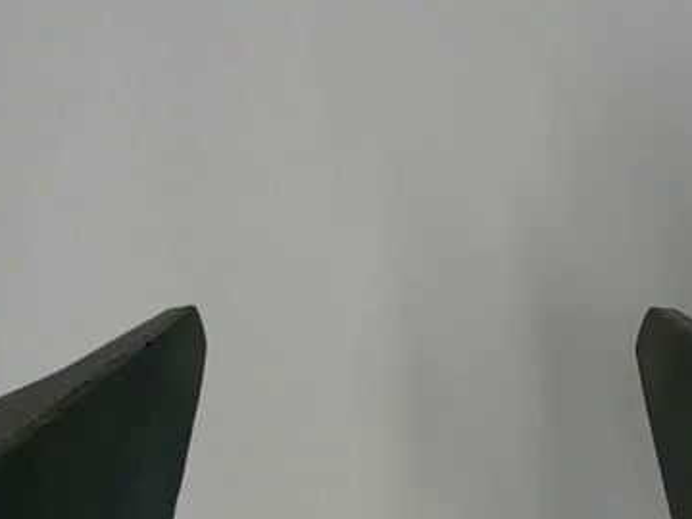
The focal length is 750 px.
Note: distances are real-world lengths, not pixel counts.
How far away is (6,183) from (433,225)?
0.327 m

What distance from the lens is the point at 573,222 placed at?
23.8 centimetres

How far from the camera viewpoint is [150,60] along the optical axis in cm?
43.1

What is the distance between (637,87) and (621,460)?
119mm

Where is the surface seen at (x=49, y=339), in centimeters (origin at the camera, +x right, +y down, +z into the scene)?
(-15.6, 4.3, 40.9)

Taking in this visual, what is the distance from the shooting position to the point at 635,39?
9.68 inches

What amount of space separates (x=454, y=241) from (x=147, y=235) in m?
0.180

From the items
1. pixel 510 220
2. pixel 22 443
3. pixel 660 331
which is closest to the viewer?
pixel 22 443

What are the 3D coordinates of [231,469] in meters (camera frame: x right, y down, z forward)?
(-0.046, 0.084, 0.299)

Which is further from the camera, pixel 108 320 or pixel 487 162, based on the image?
pixel 108 320

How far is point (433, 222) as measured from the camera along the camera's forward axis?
0.902ft

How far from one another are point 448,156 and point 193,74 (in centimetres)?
17.6

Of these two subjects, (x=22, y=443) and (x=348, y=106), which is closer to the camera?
(x=22, y=443)

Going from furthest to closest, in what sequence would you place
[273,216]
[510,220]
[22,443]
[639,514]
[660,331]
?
[273,216] → [510,220] → [639,514] → [660,331] → [22,443]

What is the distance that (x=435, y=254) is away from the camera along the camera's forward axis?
0.883 ft

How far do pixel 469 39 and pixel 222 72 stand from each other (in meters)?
0.143

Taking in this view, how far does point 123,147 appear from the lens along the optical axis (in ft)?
1.387

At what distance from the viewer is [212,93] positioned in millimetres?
385

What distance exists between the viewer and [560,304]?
9.13 inches

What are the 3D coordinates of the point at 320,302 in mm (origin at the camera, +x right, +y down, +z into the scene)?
(-10, 17, 297)

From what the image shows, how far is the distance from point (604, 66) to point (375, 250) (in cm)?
10.4

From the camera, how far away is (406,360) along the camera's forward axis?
26.3cm
